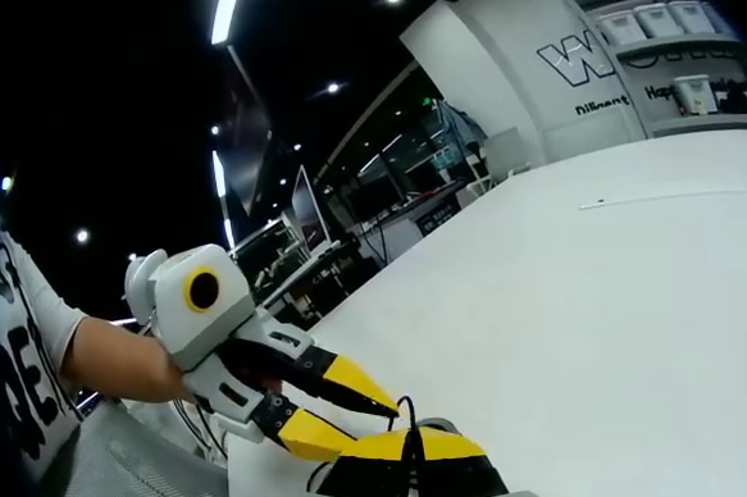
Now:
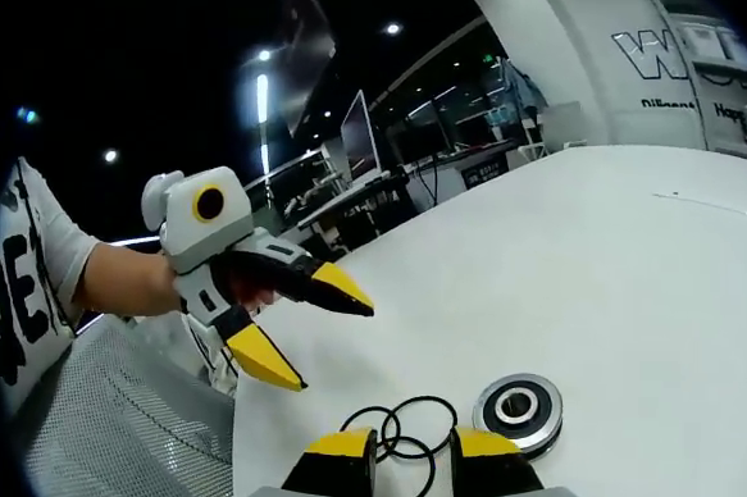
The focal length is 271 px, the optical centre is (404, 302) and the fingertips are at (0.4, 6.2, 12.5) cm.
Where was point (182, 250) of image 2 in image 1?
[182, 346]
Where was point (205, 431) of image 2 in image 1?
out of view
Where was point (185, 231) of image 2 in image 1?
[181, 324]
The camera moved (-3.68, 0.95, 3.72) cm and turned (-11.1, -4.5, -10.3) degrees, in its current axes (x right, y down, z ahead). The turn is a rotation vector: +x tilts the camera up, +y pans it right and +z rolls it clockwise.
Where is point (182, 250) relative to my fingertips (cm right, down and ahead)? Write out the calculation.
Match in image 1: (182, 346)
Lens distortion: too large to triangulate
Depth by eye ≈ 14.0 cm
Right of the camera ≈ -15.5 cm
Down from the camera ≈ -3.7 cm
Offset = (right, down, depth) − fingertips = (-15.5, -3.7, 14.0) − (0.4, 6.2, 12.5) = (-15.9, -9.9, 1.5) cm
If I closed now, would that point be between the fingertips? no
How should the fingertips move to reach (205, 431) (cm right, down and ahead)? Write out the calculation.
Match in image 1: out of view, so can't triangulate
Depth by eye ≈ 18.7 cm
Right of the camera ≈ -19.1 cm
Down from the camera ≈ 12.4 cm
Offset = (right, down, depth) − fingertips = (-19.1, 12.4, 18.7) − (0.4, 6.2, 12.5) = (-19.5, 6.2, 6.2) cm
If I closed now, would that point be between the fingertips? no
